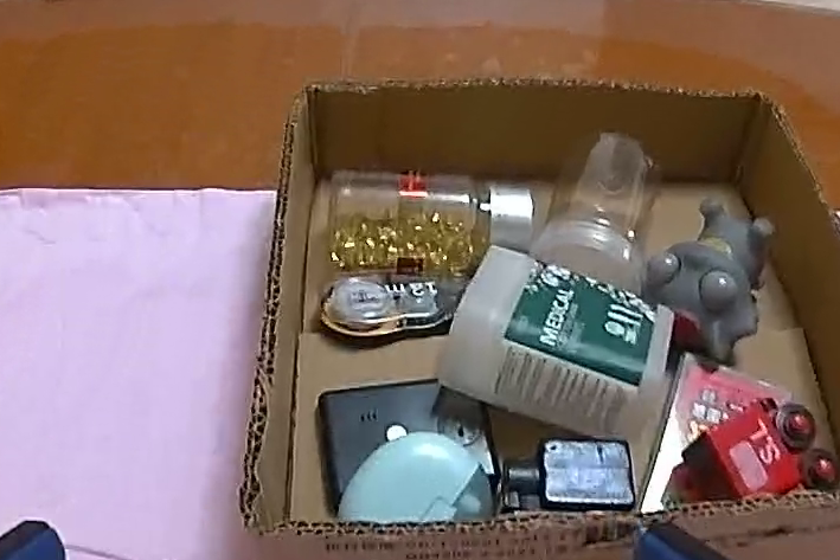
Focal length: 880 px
If this photo were placed immediately to the right of another photo, would the pink cloth at (x=65, y=362) be closer to the join than to this photo's outer edge?
yes

Would turning the camera left reduce the error in centring the pink cloth at (x=65, y=362)?
yes

If the white bottle at (x=559, y=346) were knocked straight sideways toward the farther of the photo's left and right edges, which edge would it head for, left or right?
left

